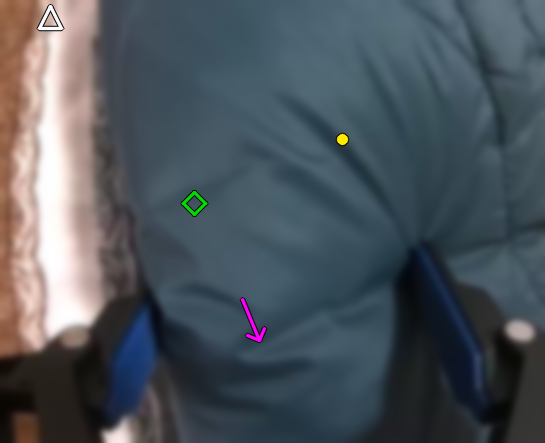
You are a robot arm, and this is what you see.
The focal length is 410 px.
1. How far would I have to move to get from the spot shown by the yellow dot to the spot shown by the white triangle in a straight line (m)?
0.185
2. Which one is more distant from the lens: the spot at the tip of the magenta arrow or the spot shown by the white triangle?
spot shown by the white triangle
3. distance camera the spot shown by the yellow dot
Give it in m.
0.097
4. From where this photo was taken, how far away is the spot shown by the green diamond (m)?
0.095
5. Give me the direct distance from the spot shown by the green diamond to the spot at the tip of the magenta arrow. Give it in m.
0.036
